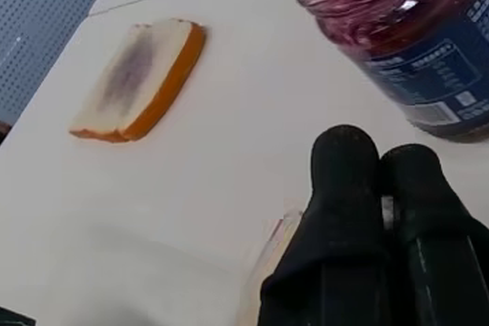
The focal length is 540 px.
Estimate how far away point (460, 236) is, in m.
0.07
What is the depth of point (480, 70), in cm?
16.4
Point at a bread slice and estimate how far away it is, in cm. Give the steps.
Position in the image: (137, 89)
Edge pixels: (105, 140), (179, 19)
Apparent size = sqrt((179 - 105)^2 + (140 - 19)^2) = 142 px
Physical size: about 10.7 cm
Depth = focal length * physical size / apparent size = 540 * 10.7 / 142 = 40.7 cm
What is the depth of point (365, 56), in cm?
16.6
